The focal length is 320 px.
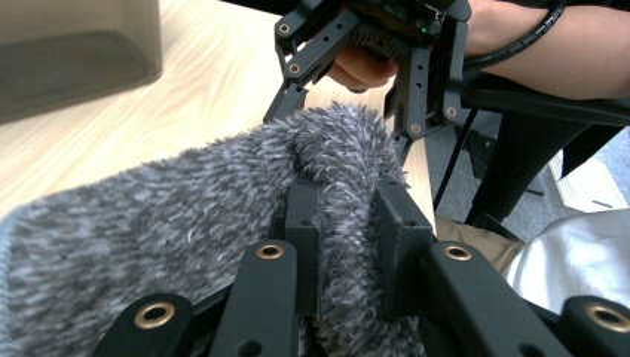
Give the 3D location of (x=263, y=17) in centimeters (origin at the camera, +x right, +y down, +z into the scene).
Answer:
(-7.4, -23.3, 46.3)

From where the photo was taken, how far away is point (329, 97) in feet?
1.174

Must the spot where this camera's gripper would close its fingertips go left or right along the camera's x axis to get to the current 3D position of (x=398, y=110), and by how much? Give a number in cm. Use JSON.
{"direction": "right", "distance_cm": 3.6}

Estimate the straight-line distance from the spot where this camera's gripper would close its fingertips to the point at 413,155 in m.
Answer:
0.229

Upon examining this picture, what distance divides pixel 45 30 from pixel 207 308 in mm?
268

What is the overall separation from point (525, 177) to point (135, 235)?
20.45 inches

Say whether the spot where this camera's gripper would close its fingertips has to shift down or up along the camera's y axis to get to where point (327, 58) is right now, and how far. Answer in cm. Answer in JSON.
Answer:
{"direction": "up", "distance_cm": 7.1}

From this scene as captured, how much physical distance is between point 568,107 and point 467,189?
3.220 ft

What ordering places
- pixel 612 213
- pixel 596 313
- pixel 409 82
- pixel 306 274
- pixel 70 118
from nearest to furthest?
pixel 596 313, pixel 306 274, pixel 409 82, pixel 70 118, pixel 612 213

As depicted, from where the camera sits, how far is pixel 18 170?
231 mm

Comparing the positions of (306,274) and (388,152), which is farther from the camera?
(388,152)

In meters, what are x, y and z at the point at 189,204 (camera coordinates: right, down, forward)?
(-0.035, 0.007, 0.090)

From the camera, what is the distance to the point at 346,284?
0.081 m

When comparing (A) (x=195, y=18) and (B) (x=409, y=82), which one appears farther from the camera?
(A) (x=195, y=18)

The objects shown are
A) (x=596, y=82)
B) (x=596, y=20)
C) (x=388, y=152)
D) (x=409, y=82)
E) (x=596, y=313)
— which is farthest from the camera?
(x=596, y=82)

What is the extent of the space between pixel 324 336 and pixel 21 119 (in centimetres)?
31.4

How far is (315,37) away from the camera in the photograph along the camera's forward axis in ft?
0.544

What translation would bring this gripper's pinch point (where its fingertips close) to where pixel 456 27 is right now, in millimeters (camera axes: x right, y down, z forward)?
(66, -88, 58)

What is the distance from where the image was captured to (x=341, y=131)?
0.098 metres

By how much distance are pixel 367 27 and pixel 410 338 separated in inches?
6.06

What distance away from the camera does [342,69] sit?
22.2cm

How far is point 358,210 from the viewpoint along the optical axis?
0.293 ft

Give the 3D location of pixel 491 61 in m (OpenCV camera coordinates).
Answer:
(0.161, -0.107, 0.293)

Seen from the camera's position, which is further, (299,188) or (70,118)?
(70,118)

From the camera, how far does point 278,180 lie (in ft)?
0.313

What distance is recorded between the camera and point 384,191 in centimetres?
9.1

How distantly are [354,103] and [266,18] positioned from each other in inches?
8.32
